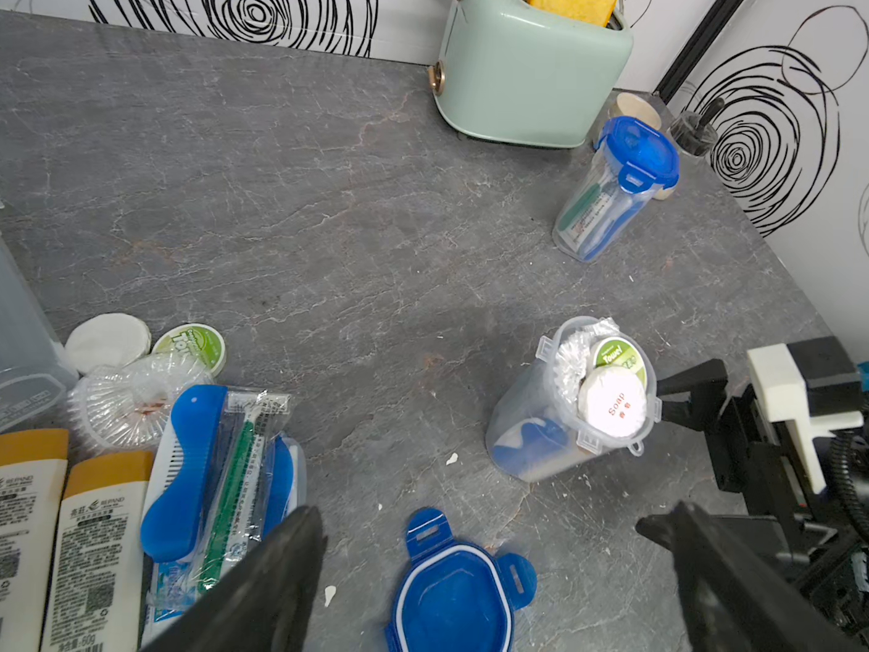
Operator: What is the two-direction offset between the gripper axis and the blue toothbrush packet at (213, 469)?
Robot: 179 mm to the left, 129 mm down
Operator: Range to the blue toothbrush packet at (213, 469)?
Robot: 264 mm
